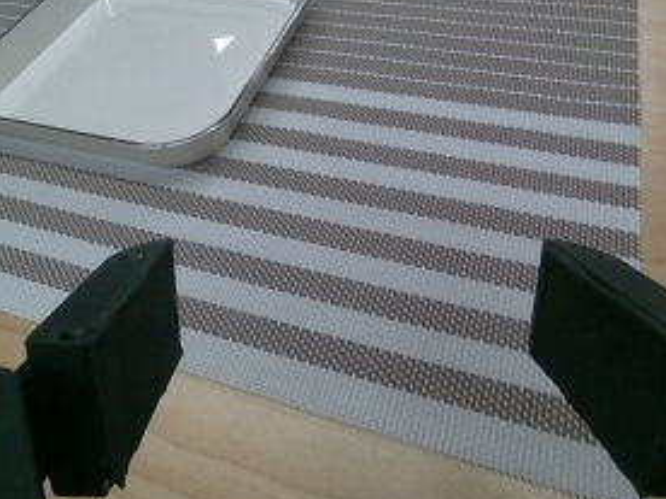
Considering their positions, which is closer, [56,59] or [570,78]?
[570,78]

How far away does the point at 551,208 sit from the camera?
0.649 feet

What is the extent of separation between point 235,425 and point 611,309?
0.117m

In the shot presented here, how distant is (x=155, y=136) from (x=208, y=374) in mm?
123

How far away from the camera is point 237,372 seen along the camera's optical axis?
170 mm

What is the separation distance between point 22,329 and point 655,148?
25.1 cm

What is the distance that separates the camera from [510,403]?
158 mm

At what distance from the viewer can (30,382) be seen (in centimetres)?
6.5

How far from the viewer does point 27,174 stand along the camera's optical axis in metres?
0.232

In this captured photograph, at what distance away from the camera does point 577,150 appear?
0.214 meters

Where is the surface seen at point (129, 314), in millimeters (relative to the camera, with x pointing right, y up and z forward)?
(-29, -9, 74)

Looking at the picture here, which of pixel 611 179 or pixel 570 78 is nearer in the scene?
pixel 611 179

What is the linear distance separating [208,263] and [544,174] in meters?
0.134

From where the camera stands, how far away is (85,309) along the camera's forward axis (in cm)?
7.0

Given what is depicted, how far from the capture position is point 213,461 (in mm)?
155

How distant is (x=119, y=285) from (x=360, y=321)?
0.110 m

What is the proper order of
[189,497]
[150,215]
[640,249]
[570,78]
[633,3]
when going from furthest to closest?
[633,3] → [570,78] → [150,215] → [640,249] → [189,497]

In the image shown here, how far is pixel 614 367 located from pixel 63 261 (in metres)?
0.192

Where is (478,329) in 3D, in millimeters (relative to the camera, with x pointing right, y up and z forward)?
(47, -26, 172)

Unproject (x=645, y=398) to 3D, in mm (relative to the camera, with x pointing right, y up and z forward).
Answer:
(42, -20, 72)

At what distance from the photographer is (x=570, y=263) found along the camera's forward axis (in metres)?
0.088

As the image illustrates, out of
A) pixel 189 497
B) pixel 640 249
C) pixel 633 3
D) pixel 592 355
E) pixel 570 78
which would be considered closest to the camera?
pixel 592 355

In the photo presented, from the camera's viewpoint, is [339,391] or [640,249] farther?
[640,249]
